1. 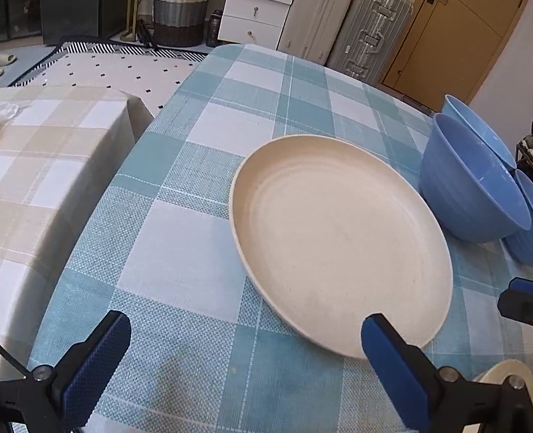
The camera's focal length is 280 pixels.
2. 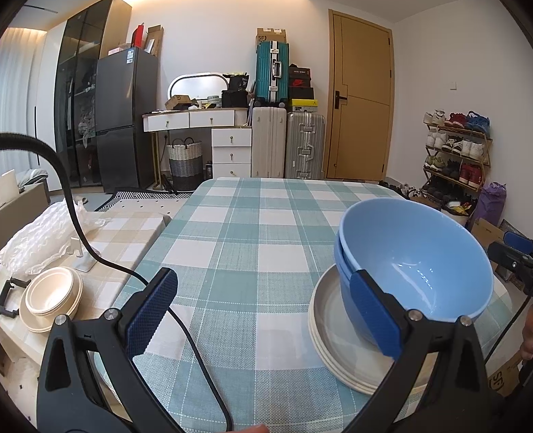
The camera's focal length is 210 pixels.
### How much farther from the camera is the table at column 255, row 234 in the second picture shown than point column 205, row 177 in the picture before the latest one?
18.4 cm.

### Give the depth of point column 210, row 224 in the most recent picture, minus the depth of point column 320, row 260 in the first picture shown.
23.9 cm.

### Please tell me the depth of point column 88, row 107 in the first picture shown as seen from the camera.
~42.1 cm.

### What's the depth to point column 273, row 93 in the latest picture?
~180.4 cm.

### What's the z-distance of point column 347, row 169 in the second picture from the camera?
~247.2 cm.

